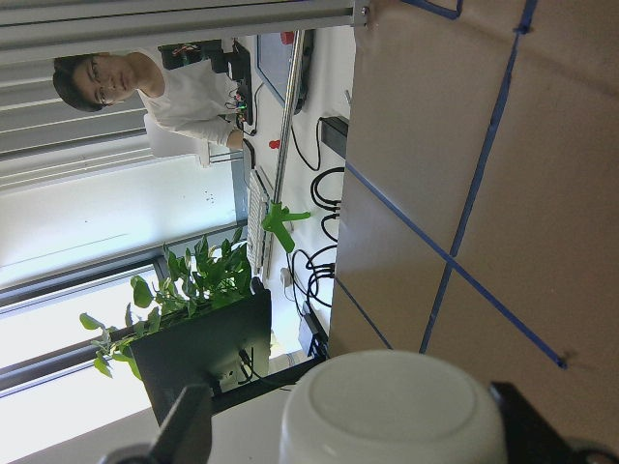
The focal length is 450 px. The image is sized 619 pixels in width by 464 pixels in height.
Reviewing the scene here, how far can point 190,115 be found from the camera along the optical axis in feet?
5.15

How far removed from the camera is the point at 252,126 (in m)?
1.23

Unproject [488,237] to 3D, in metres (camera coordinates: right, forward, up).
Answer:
(0.180, 0.458, -0.005)

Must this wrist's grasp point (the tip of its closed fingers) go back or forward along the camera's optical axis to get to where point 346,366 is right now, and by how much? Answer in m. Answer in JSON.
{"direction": "back", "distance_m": 0.039}

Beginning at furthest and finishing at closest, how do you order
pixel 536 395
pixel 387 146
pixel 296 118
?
1. pixel 296 118
2. pixel 387 146
3. pixel 536 395

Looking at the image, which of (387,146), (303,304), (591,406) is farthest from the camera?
(303,304)

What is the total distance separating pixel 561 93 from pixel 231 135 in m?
1.43

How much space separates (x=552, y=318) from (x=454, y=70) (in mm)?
253

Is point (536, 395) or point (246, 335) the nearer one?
point (536, 395)

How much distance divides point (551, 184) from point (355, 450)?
0.35 metres

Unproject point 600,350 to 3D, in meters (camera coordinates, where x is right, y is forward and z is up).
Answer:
(0.244, 0.378, -0.100)

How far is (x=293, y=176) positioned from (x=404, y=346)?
0.54 metres

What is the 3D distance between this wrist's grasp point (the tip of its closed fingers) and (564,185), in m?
0.30

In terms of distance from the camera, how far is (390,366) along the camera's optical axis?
0.12 metres

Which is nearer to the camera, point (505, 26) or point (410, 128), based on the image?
point (505, 26)

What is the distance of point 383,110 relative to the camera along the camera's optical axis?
21.99 inches

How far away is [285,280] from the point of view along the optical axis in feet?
4.29

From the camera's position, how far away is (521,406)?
0.414 ft

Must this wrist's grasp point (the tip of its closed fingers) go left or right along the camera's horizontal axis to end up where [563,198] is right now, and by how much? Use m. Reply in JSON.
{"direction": "right", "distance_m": 0.196}

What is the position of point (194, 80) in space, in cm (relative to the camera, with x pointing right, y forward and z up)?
(-38.5, 148.5, 50.0)

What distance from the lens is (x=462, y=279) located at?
51.1 cm

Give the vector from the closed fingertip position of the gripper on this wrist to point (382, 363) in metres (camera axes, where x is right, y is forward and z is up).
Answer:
(0.007, -0.040, 0.022)

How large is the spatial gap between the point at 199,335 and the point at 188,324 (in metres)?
0.06

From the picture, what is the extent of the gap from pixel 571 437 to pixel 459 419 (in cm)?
42.1

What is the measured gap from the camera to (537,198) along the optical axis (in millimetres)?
393

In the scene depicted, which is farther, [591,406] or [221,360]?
[221,360]

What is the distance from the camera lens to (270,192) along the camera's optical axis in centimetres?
122.2
